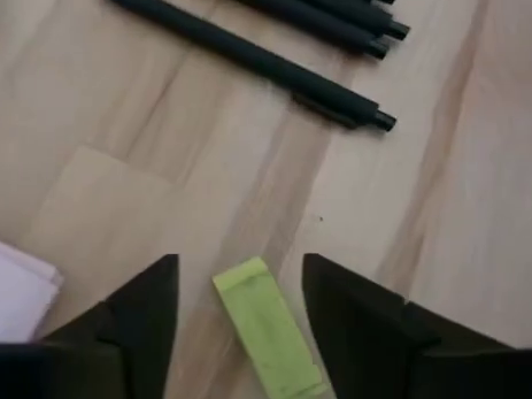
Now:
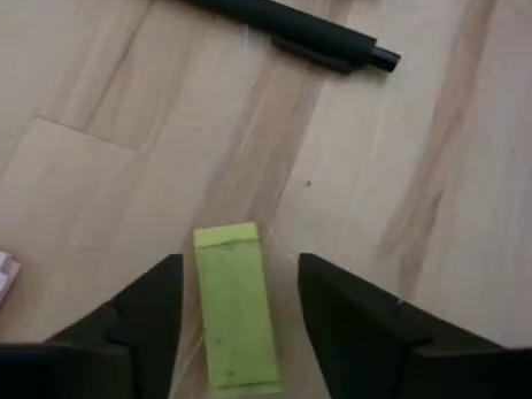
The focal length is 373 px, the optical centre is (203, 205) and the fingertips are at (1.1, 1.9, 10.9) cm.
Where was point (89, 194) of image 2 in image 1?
[128, 217]
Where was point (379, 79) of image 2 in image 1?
[379, 136]
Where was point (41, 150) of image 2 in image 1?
[86, 175]
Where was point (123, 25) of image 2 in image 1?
[161, 70]
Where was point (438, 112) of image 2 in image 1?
[423, 167]
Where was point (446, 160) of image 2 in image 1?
[429, 207]
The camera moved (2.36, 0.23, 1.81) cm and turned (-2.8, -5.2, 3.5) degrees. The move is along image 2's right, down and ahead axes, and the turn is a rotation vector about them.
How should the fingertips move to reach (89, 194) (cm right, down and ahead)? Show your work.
In image 1: (128, 217)
Lens distortion: small
With the camera's turn undone = (128, 217) rotated by (2.8, 5.2, -3.5) degrees = (163, 202)
Disparity in x = 163 - 89 = 74 px
Pixels from centre = 163 - 203 = -40 px
Depth = (focal length * move right - pixels from centre * move ahead) / disparity = (373 * 2.36 - (-40) * 1.81) / 74 = (880.28 - (-72.4)) / 74 = 952.68 / 74 = 12.9 cm
Right of the camera = (x - centre x) * depth / focal length = (89 - 203) * 12.9 / 373 = -3.9 cm
Down from the camera = (y - centre y) * depth / focal length = (194 - 205) * 12.9 / 373 = -0.4 cm
From the fingertips = (right, down, depth) - fingertips = (-3.9, -0.4, 12.9) - (1.1, 1.9, 10.9) = (-5.0, -2.3, 2.0) cm
If I closed now, would that point be between the fingertips? no
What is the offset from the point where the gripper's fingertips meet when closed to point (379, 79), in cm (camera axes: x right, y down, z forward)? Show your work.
In image 1: (379, 136)
Lens distortion: small
With the camera's turn undone = (379, 136) rotated by (2.8, 5.2, -3.5) degrees = (419, 101)
Disparity in x = 419 - 379 = 40 px
Pixels from centre = 419 - 203 = 216 px
Depth = (focal length * move right - pixels from centre * move ahead) / disparity = (373 * 2.36 - 216 * 1.81) / 40 = (880.28 - 390.96) / 40 = 489.32 / 40 = 12.2 cm
Right of the camera = (x - centre x) * depth / focal length = (379 - 203) * 12.2 / 373 = 5.8 cm
Down from the camera = (y - centre y) * depth / focal length = (79 - 205) * 12.2 / 373 = -4.1 cm
From the fingertips = (right, down, depth) - fingertips = (5.8, -4.1, 12.2) - (1.1, 1.9, 10.9) = (4.7, -6.0, 1.3) cm
If I closed now, would that point be between the fingertips? no
